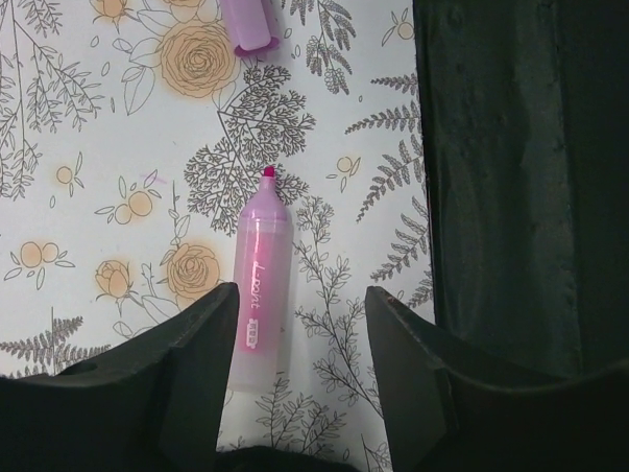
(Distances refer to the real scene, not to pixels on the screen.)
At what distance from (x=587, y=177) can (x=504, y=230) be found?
0.048 m

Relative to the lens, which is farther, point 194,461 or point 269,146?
point 269,146

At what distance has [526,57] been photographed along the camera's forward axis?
7.95 inches

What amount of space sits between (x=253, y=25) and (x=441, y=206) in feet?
0.396

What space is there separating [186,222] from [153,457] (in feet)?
0.468

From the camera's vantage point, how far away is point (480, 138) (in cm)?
20.0

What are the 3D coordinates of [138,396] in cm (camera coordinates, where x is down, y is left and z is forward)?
(2.4, 2.7, 6.0)

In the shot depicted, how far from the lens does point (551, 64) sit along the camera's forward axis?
7.94 inches

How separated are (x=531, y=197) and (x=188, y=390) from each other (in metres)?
0.180

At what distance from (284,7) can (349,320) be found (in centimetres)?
15.7

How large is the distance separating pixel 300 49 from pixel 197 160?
7.5 cm

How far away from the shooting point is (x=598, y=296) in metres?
0.194

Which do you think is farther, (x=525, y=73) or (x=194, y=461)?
(x=525, y=73)

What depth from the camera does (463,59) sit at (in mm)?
202

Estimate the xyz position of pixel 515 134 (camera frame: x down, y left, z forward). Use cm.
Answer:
(-4.9, -9.7, 20.0)

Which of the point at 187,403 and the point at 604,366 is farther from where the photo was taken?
the point at 604,366

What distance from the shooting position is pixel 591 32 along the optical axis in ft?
0.664

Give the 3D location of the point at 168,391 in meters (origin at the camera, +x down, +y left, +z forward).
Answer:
(0.028, 0.027, 0.073)

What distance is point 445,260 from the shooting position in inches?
7.72

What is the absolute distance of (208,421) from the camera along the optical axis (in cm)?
10.4

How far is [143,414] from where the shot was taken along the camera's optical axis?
6.2 cm
